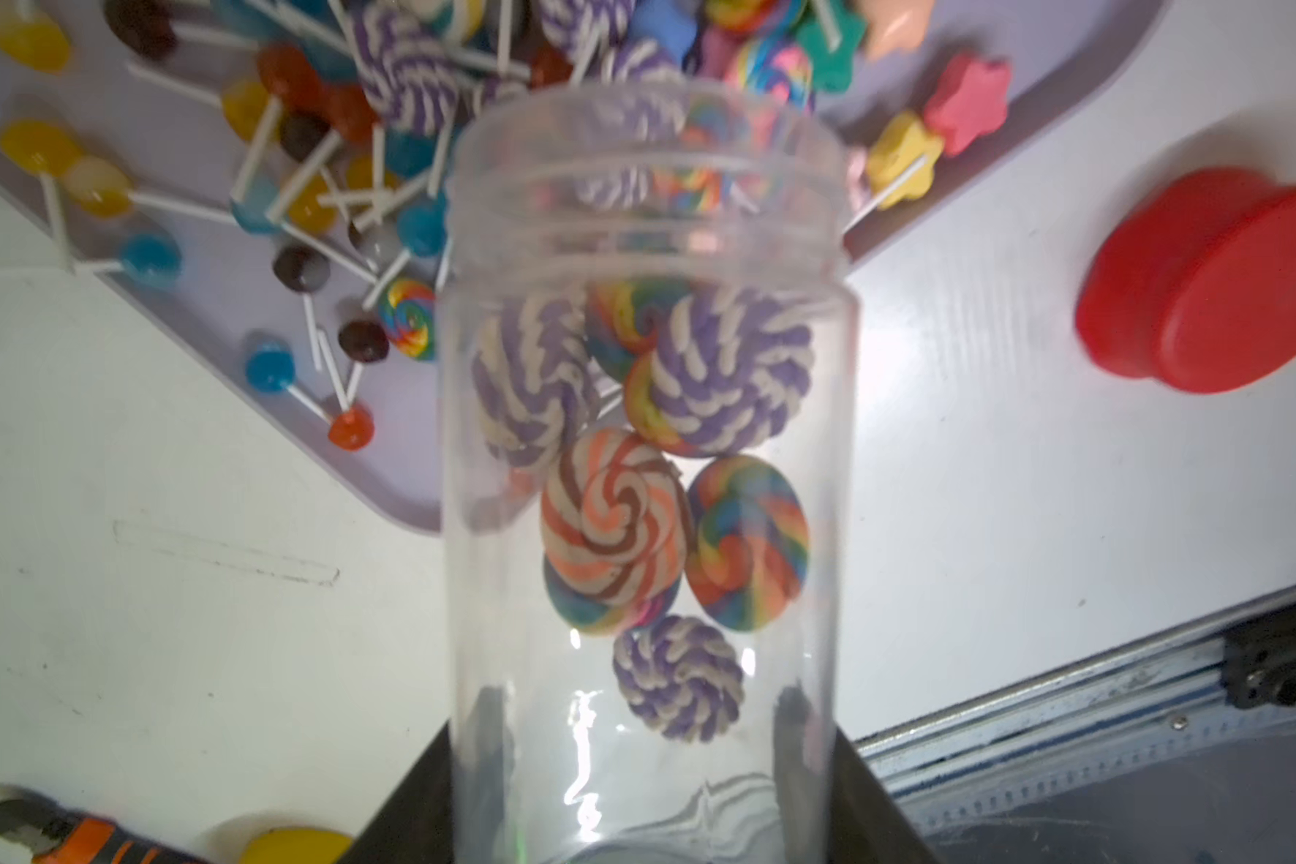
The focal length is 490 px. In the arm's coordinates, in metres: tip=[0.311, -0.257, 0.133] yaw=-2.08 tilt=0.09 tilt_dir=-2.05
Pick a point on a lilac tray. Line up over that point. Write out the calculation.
Lilac tray: at (1069, 41)
Going straight down, the gripper lands at: (614, 428)
Offset right in the image ≈ 0.140 m
Offset up in the image ≈ 0.121 m
Image right, in the arm's axes = (cos(yaw), sin(yaw)) = (cos(-2.08), sin(-2.08)) = (-0.487, -0.873)
Image up, in the arm's axes = (-sin(yaw), cos(yaw)) = (0.873, -0.487)
Move = offset right × image right + offset up × image up = 0.140 × (-0.487, -0.873) + 0.121 × (0.873, -0.487) = (0.037, -0.181) m
New position = tip + move = (0.311, -0.257) + (0.037, -0.181) = (0.348, -0.438) m
Distance to move = √(0.037² + (-0.181)²) = 0.185 m
Lined up before moving (within 0.02 m)? 0.185 ≥ 0.02, so no
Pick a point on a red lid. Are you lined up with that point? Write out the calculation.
Red lid: at (1215, 282)
Going straight down, the gripper lands at: (614, 428)
Offset right in the image ≈ 0.196 m
Offset up in the image ≈ 0.057 m
Image right, in the arm's axes = (cos(yaw), sin(yaw)) = (cos(-2.08), sin(-2.08)) = (-0.487, -0.873)
Image up, in the arm's axes = (-sin(yaw), cos(yaw)) = (0.873, -0.487)
Move = offset right × image right + offset up × image up = 0.196 × (-0.487, -0.873) + 0.057 × (0.873, -0.487) = (-0.046, -0.199) m
New position = tip + move = (0.311, -0.257) + (-0.046, -0.199) = (0.265, -0.456) m
Distance to move = √((-0.046)² + (-0.199)²) = 0.204 m
Lined up (within 0.02 m)? 0.204 ≥ 0.02, so no
